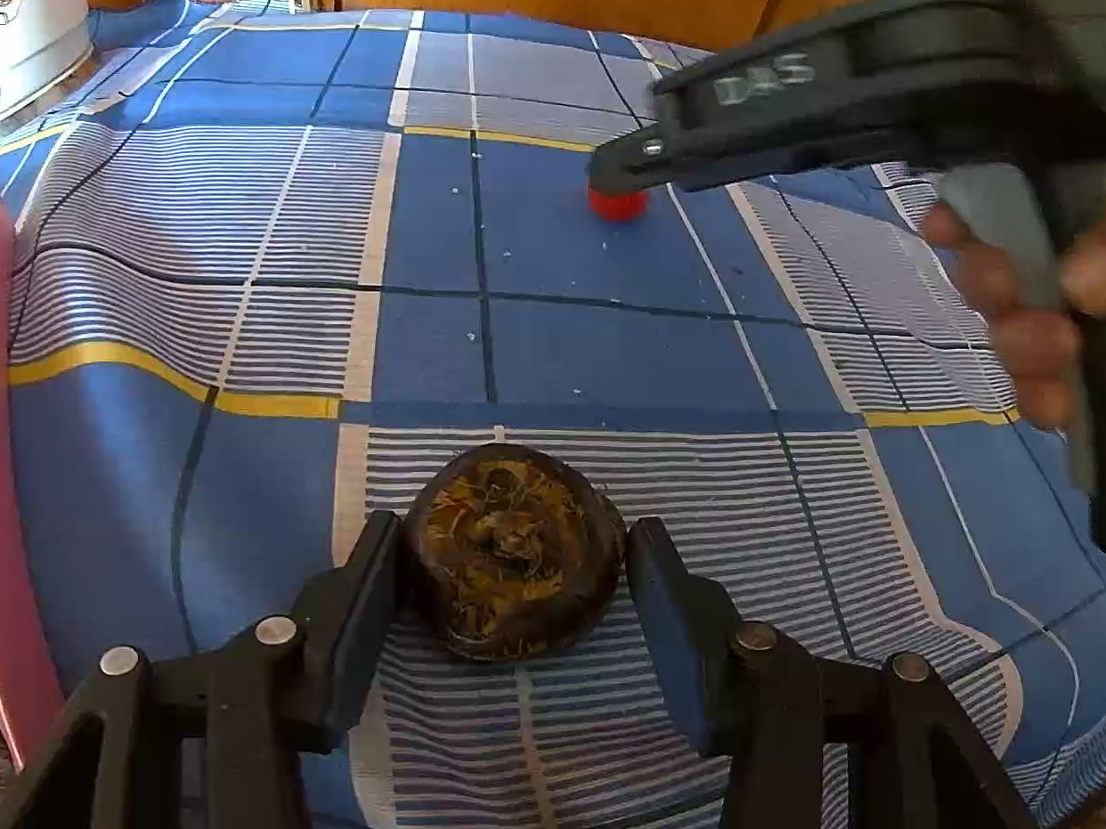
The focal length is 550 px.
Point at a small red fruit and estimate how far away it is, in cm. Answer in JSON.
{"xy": [624, 211], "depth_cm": 21.3}
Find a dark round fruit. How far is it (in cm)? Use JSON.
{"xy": [510, 540], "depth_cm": 10.4}
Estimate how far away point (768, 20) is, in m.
0.404
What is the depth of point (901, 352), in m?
0.208
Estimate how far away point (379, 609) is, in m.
0.091
